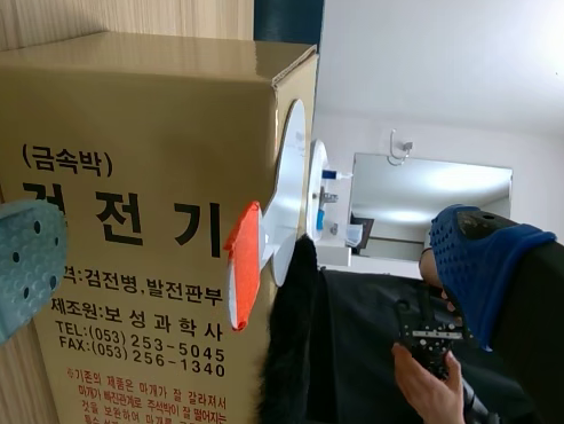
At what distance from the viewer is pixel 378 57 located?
2.02 metres

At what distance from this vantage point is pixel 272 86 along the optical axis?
0.426 ft

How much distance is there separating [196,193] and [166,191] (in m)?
0.01

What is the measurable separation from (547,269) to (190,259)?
11.4 cm

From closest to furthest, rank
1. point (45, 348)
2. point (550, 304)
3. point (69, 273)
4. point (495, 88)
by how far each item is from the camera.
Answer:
point (550, 304) < point (69, 273) < point (45, 348) < point (495, 88)

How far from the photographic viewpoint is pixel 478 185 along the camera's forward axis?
2654 mm

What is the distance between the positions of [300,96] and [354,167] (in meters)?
2.67

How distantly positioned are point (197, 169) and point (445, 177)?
9.024ft

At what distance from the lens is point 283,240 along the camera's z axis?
158 millimetres

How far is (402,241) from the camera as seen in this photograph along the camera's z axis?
9.627 feet

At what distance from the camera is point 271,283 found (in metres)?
0.16

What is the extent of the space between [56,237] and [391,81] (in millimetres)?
2295

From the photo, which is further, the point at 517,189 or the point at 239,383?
the point at 517,189

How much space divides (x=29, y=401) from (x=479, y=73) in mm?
2189

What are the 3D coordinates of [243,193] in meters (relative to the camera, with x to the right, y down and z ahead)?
(-0.012, -0.006, 0.144)

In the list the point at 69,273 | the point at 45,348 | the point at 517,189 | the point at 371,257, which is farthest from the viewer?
the point at 371,257

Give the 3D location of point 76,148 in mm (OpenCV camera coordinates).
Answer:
(-69, -21, 150)

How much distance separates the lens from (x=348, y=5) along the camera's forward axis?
169.2 cm

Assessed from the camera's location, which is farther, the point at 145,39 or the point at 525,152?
the point at 525,152

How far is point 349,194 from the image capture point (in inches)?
105.44

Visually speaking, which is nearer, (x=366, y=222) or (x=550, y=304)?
(x=550, y=304)

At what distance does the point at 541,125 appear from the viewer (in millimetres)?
2388

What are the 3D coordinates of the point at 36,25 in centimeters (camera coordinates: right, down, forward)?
(-9.6, -7.3, 17.4)
